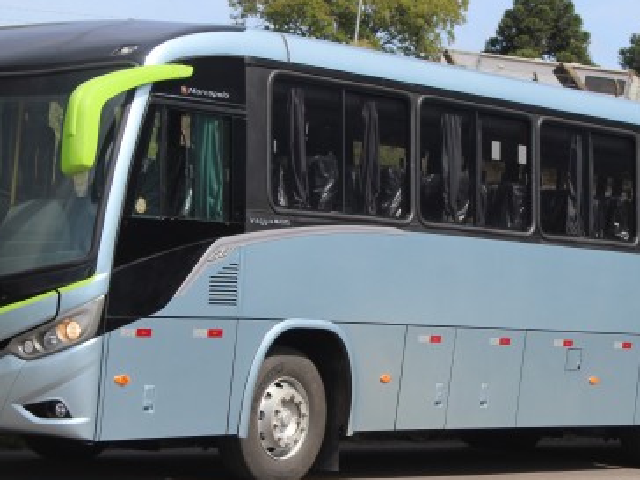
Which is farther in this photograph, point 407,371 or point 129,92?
point 407,371

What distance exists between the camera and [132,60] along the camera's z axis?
39.4 ft

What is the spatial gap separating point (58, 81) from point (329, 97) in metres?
2.28

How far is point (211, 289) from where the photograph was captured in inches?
486

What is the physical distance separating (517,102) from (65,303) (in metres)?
5.56

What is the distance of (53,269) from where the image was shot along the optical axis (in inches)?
456

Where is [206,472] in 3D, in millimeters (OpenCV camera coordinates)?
(-869, 1778, 14035)

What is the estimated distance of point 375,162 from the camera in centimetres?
1392

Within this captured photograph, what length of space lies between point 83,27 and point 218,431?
2.97 m

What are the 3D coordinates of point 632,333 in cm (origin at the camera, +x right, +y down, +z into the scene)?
(292, 87, 1705)

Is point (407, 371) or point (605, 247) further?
point (605, 247)

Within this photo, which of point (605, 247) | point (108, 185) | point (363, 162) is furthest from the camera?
point (605, 247)

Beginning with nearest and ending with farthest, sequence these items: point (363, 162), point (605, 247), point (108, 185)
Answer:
point (108, 185), point (363, 162), point (605, 247)

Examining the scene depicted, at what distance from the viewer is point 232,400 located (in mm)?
12483

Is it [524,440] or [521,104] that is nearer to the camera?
[521,104]

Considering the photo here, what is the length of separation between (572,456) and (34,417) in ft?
29.5

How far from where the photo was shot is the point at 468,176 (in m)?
14.9

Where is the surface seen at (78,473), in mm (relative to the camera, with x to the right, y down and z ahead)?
(-1766, 1707, 13385)

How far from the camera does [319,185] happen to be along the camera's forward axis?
43.7 feet

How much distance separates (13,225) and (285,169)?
2.16m

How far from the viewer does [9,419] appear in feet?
38.0

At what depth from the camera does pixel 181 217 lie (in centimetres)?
1220

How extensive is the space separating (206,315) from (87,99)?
6.65ft
